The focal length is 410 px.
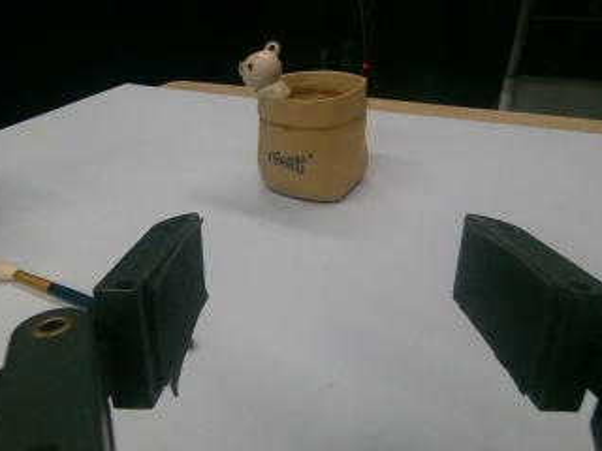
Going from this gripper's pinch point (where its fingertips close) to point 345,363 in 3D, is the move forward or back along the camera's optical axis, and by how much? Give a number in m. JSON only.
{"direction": "forward", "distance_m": 0.073}

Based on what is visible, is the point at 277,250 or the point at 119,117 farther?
the point at 119,117

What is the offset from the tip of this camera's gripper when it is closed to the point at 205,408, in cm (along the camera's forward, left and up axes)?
(6.1, 4.8, -7.2)

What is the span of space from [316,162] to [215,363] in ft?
0.484

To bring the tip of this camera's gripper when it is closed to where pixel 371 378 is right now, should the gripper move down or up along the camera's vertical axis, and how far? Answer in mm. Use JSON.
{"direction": "down", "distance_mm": 60}

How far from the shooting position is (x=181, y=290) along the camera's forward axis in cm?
8.4

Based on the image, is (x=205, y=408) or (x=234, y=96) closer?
(x=205, y=408)

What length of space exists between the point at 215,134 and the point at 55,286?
24.8 cm

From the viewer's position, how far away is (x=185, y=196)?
331 mm

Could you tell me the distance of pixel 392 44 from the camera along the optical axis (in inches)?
70.38

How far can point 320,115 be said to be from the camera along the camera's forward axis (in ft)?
0.855

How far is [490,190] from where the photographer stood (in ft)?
0.968

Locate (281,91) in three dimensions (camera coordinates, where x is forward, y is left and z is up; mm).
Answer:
(275, 13, 90)

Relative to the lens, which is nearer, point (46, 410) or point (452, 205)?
point (46, 410)

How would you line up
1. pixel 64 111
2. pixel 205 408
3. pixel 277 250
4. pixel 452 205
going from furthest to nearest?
pixel 64 111 → pixel 452 205 → pixel 277 250 → pixel 205 408

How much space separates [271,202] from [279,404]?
16.9 cm

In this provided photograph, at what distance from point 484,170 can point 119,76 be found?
89.9cm

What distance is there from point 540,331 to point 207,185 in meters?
0.304

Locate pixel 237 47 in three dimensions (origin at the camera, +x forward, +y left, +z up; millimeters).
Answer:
(1312, 203, 573)

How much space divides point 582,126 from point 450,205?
9.31 inches

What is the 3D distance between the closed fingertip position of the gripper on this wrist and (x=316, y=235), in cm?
15.7

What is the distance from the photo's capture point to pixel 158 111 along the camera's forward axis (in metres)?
0.520

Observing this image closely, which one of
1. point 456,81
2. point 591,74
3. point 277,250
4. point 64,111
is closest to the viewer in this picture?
point 277,250

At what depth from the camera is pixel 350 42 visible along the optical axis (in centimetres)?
192.1

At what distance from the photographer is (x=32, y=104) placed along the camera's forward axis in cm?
78.4

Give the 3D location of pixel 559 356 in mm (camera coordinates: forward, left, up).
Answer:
(69, -43, -22)

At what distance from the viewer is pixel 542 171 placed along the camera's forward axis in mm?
310
